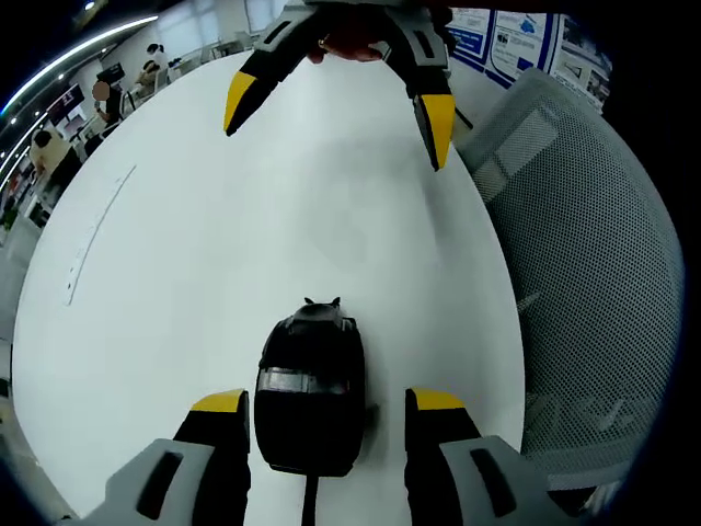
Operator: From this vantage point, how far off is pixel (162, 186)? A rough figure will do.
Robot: 26 centimeters
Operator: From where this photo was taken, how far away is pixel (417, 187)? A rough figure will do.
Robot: 23 centimeters
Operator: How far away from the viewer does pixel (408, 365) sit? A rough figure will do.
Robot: 16 centimeters
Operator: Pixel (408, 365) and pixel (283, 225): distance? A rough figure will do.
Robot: 16 centimeters
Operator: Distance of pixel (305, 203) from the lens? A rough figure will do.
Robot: 22 centimeters
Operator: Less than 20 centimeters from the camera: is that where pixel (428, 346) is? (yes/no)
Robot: Yes
